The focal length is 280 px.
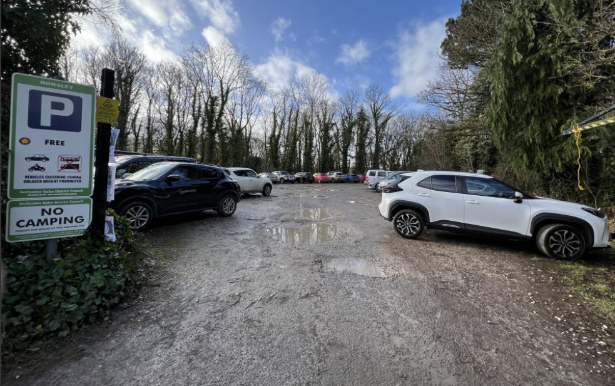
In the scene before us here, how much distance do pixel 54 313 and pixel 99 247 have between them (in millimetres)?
965

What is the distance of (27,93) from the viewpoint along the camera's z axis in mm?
2658

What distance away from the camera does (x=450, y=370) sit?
7.57 ft

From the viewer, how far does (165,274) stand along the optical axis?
4.07m

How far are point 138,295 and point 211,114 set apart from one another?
104 ft

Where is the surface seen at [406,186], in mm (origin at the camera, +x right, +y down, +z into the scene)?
(2292, -145, 6438)

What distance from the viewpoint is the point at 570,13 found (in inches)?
288

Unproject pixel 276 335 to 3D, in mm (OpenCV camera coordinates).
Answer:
(-301, 1393, 2723)

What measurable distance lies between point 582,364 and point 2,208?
579cm

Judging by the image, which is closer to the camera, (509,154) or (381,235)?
(381,235)

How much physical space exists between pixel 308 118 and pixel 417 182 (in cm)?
3981

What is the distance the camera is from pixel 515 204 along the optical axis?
5375 millimetres

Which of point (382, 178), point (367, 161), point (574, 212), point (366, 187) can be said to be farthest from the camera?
point (367, 161)

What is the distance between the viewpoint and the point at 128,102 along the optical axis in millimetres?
28875

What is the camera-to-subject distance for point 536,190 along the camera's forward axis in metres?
10.1

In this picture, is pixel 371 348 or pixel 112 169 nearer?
pixel 371 348

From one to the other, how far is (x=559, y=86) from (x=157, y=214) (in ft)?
37.7

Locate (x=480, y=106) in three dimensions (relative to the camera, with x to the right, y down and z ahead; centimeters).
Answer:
(849, -426, 1359)

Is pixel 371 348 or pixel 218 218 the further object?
pixel 218 218

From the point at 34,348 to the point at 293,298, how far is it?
241 cm

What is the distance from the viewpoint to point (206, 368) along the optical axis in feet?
7.46

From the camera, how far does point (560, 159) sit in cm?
823

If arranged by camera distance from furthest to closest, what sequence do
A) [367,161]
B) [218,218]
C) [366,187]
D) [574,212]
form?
[367,161], [366,187], [218,218], [574,212]
